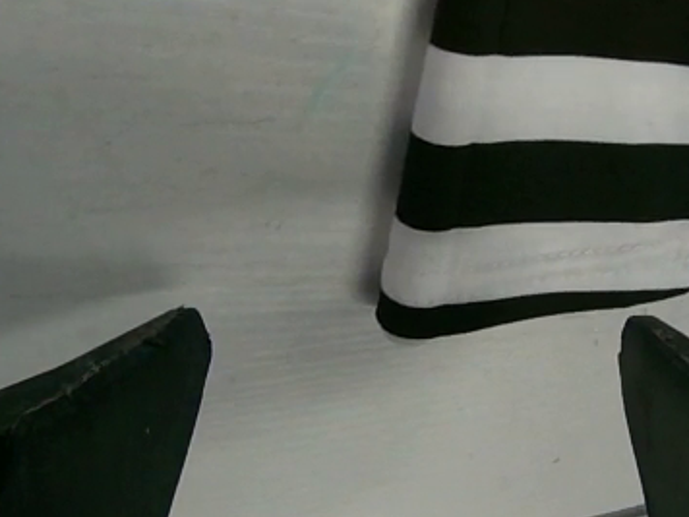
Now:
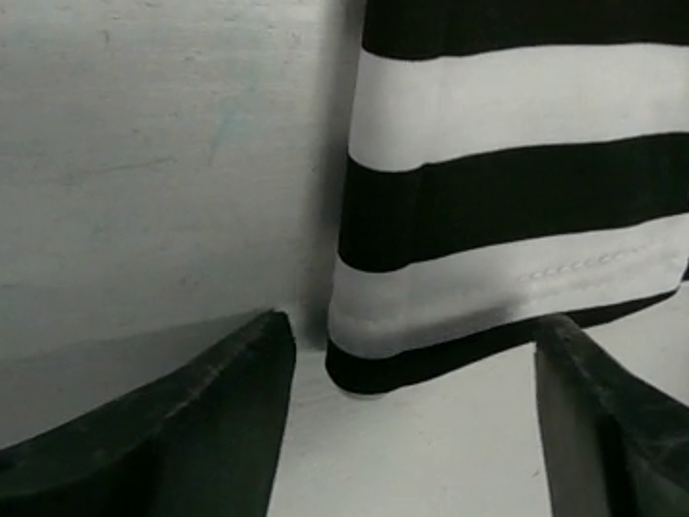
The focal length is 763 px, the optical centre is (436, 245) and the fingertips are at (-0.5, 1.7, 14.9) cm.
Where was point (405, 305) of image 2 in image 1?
[448, 263]
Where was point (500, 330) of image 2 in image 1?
[527, 298]
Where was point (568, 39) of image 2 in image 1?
[601, 52]
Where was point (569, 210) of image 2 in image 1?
[596, 200]
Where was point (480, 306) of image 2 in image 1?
[512, 275]
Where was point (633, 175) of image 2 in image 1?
[655, 177]
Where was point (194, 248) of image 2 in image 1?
[280, 196]
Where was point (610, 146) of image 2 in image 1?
[635, 148]
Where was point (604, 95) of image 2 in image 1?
[632, 104]
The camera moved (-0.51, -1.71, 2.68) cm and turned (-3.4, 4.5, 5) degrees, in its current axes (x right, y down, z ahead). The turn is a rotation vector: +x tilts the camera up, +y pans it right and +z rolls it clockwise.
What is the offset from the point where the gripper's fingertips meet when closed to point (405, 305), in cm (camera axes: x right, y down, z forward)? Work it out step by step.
In image 1: (448, 263)
Lens distortion: small
With the camera's turn undone = (448, 263) rotated by (3.4, -4.5, -5) degrees = (388, 219)
Disparity in y = 219 - 305 = -86 px
Pixels from centre = 219 - 245 = -26 px
Depth = (focal length * move down - pixels from centre * move ahead) / disparity = (763 * (-1.71) - (-26) * 2.68) / (-86) = (-1304.73 - (-69.68)) / (-86) = -1235.05 / (-86) = 14.4 cm
Right of the camera = (x - centre x) * depth / focal length = (405 - 436) * 14.4 / 763 = -0.6 cm
Down from the camera = (y - centre y) * depth / focal length = (305 - 245) * 14.4 / 763 = 1.1 cm
Offset = (right, down, depth) - fingertips = (-0.6, 1.1, 14.4) - (-0.5, 1.7, 14.9) = (-0.1, -0.6, -0.5) cm
Between the fingers? yes
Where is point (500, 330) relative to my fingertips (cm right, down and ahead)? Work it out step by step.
In image 1: (527, 298)
Lens distortion: small
With the camera's turn undone = (527, 298) rotated by (3.4, -4.5, -5) degrees = (469, 247)
Disparity in y = 247 - 330 = -83 px
Pixels from centre = 247 - 245 = 2 px
Depth = (focal length * move down - pixels from centre * move ahead) / disparity = (763 * (-1.71) - 2 * 2.68) / (-83) = (-1304.73 - 5.36) / (-83) = -1310.09 / (-83) = 15.8 cm
Right of the camera = (x - centre x) * depth / focal length = (500 - 436) * 15.8 / 763 = 1.3 cm
Down from the camera = (y - centre y) * depth / focal length = (330 - 245) * 15.8 / 763 = 1.8 cm
Offset = (right, down, depth) - fingertips = (1.3, 1.8, 15.8) - (-0.5, 1.7, 14.9) = (1.8, 0.1, 0.9) cm
Between the fingers? yes
